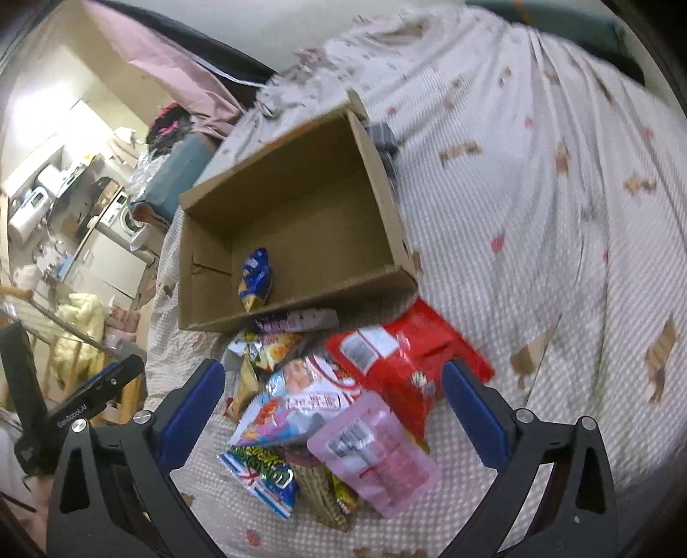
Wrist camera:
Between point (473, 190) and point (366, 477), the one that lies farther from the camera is point (473, 190).
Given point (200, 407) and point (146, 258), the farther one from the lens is point (146, 258).
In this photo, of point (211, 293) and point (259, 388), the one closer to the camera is point (259, 388).
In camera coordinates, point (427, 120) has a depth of 39 cm.
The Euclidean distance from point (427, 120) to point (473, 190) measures 21 cm.
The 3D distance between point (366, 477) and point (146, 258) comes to 305 cm.
